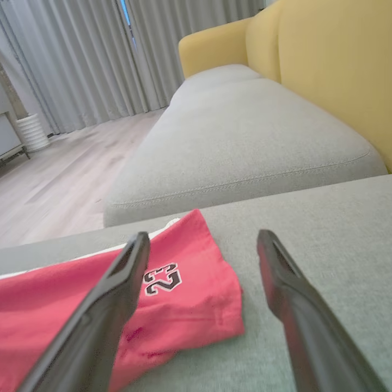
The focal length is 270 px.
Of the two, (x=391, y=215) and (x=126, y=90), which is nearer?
(x=391, y=215)

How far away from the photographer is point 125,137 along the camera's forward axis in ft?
8.402

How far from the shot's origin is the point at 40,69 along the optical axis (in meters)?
3.381

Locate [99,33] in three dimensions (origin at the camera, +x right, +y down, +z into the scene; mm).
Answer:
(-1102, -1860, 3208)

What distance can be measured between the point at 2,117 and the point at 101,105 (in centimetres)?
125.1

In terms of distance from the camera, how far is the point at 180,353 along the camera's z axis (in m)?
0.170

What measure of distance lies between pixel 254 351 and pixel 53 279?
0.173 meters

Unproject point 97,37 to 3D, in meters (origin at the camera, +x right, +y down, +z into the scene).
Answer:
(-1.142, -1.830, 3.230)

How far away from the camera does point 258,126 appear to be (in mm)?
629

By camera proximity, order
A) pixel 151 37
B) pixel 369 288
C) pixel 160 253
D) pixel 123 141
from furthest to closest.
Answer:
pixel 151 37, pixel 123 141, pixel 160 253, pixel 369 288

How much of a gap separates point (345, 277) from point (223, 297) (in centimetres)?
9.7

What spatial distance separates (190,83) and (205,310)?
6.361ft

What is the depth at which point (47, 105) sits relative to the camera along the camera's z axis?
3.560 m

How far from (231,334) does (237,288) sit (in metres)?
0.031

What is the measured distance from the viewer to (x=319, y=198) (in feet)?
1.050

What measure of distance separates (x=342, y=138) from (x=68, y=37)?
3678 mm

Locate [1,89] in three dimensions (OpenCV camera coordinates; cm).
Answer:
(-215.6, -117.8, 303.5)

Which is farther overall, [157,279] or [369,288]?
[157,279]

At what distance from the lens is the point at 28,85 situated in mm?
3458

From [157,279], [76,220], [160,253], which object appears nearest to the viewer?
[157,279]

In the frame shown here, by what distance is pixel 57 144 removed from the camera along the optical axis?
311.9cm

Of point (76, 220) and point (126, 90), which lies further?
point (126, 90)

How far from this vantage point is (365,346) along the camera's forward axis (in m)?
0.149
